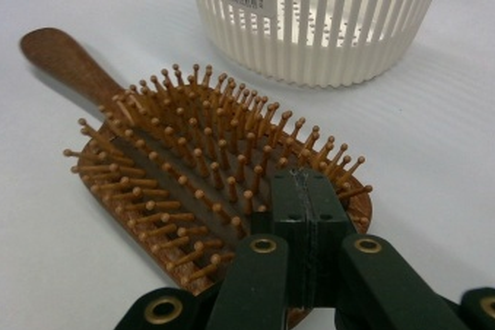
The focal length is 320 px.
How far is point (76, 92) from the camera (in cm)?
19.4
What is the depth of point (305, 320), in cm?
11.6
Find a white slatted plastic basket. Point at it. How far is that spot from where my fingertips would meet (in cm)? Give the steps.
Where the fingertips would meet: at (293, 193), depth ≈ 11.2 cm
White slatted plastic basket: at (314, 43), depth ≈ 16.1 cm
Forward = object depth − fingertip depth = 16.1 − 11.2 = 4.9 cm
Right of the fingertips ≈ 1.5 cm
Down from the fingertips ≈ -7.4 cm
Distance = √(forward² + right² + down²) = √(4.9² + 1.5² + (-7.4)²) = 9.0 cm
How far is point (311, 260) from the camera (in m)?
0.074
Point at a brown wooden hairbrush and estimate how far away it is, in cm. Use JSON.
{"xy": [183, 154], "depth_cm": 13.4}
